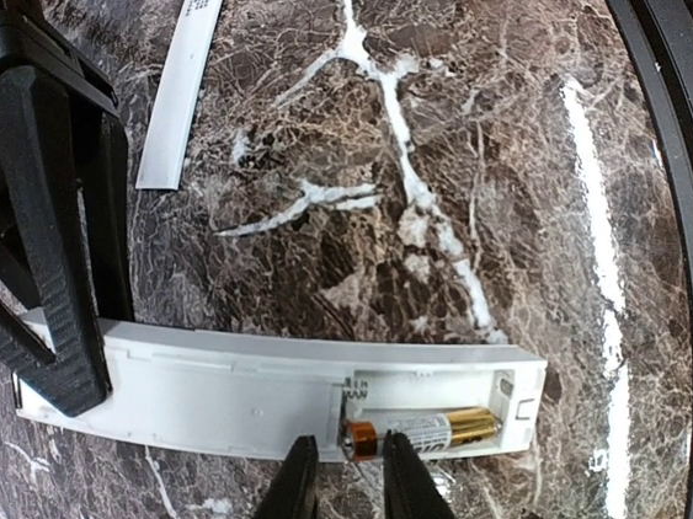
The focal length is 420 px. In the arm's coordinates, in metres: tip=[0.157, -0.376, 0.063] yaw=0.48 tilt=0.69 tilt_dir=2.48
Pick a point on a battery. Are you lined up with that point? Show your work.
Battery: at (435, 432)
Going straight down, the gripper lands at: (353, 449)
Error right in the image ~ 0.018 m
Error up in the image ~ 0.002 m
Image right, in the arm's axes = (cos(yaw), sin(yaw)) = (cos(0.48), sin(0.48)) = (0.887, 0.462)
Image up, in the arm's axes = (-sin(yaw), cos(yaw)) = (-0.462, 0.887)
Move = error right * image right + error up * image up = 0.018 * (0.887, 0.462) + 0.002 * (-0.462, 0.887) = (0.015, 0.010) m
Goal = tip + move = (0.157, -0.376) + (0.015, 0.010) = (0.172, -0.366) m
Length of the move = sqrt(0.015**2 + 0.010**2) = 0.018 m
Lined up (within 0.02 m)? 0.018 < 0.02, so yes
